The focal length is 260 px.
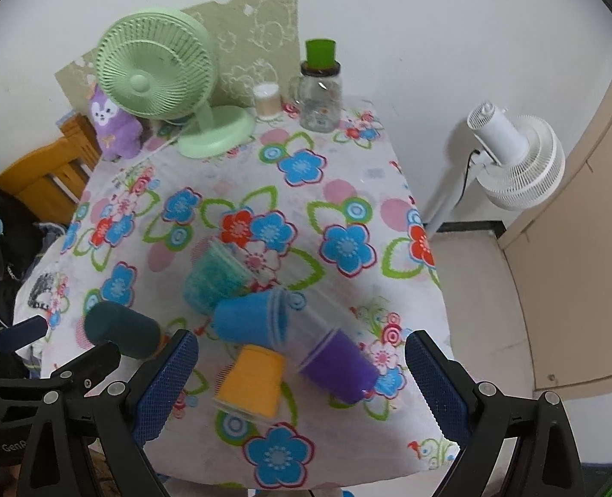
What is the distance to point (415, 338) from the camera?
10.1 centimetres

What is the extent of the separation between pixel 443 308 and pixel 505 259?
1.205 m

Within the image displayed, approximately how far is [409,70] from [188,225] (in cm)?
59.1

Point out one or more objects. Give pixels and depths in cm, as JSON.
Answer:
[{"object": "white floor fan", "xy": [517, 158], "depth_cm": 45.9}, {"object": "orange cup", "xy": [254, 381], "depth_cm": 23.9}]

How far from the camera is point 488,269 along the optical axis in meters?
1.112

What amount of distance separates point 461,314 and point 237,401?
1127 mm

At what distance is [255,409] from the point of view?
0.219 metres

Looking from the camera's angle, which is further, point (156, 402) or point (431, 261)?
point (431, 261)

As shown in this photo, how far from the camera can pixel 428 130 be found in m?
0.654

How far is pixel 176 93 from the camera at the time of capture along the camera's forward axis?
30.7cm

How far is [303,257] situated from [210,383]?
212mm

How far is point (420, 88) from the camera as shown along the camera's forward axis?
533 millimetres

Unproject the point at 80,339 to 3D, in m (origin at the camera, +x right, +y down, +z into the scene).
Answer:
(-0.385, 0.151, 0.306)

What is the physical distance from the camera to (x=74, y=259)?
38.1 cm

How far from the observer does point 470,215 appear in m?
1.091

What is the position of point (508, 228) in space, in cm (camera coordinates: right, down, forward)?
(104.6, -11.6, 106.6)

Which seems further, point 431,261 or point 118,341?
point 431,261

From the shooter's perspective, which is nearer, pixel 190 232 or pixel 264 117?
pixel 190 232
